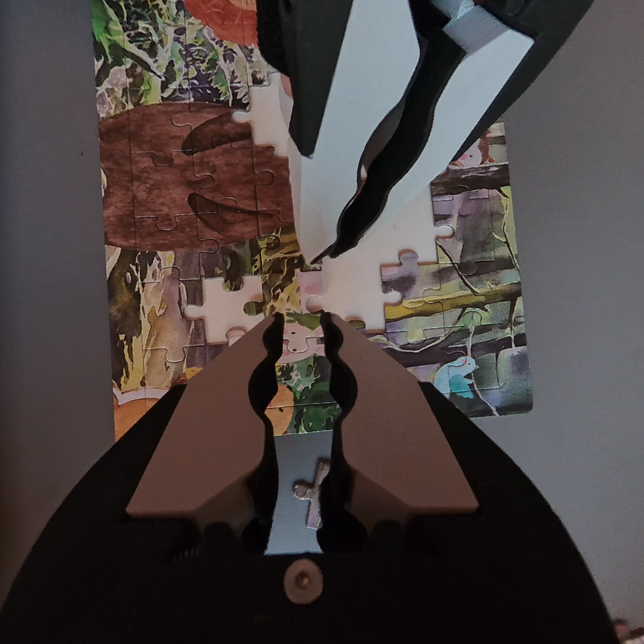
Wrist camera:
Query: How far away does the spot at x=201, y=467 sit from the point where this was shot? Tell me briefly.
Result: From the viewpoint of this photo, the spot at x=201, y=467 is 0.069 meters away.
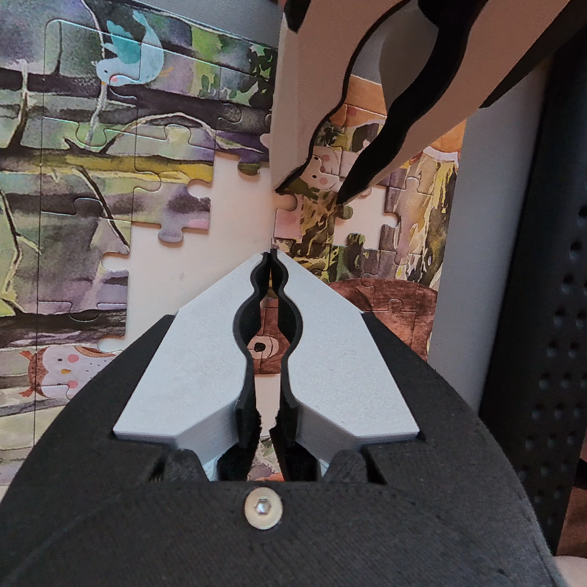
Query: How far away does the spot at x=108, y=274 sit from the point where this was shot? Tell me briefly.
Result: From the viewpoint of this photo, the spot at x=108, y=274 is 0.126 meters away.
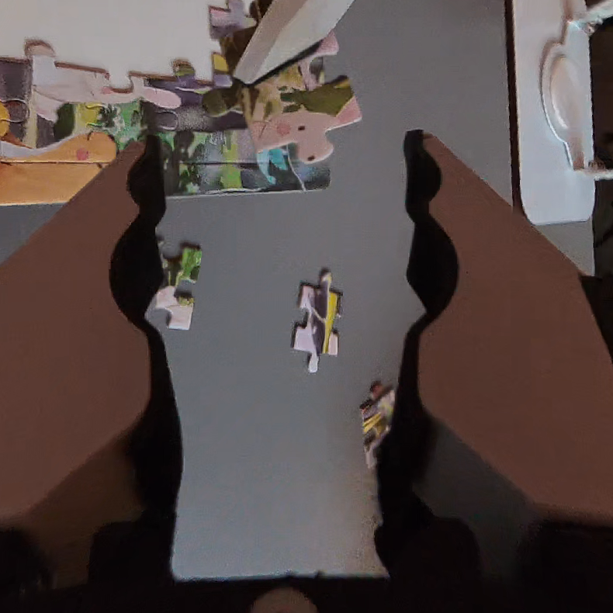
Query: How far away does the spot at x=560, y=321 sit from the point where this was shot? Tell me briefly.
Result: From the viewpoint of this photo, the spot at x=560, y=321 is 0.087 meters away.
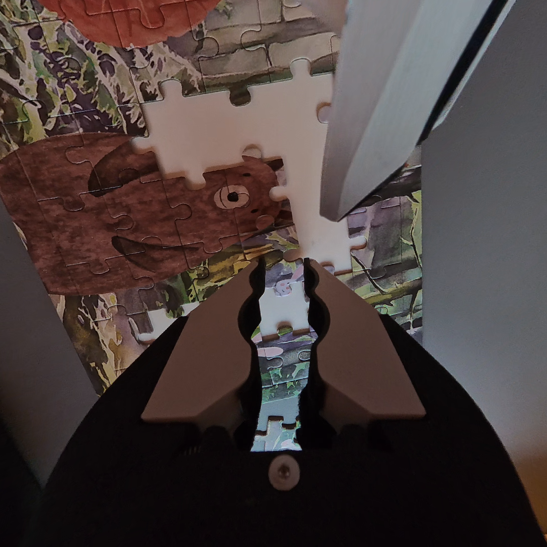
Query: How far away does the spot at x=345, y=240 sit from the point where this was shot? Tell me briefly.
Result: From the viewpoint of this photo, the spot at x=345, y=240 is 0.157 meters away.
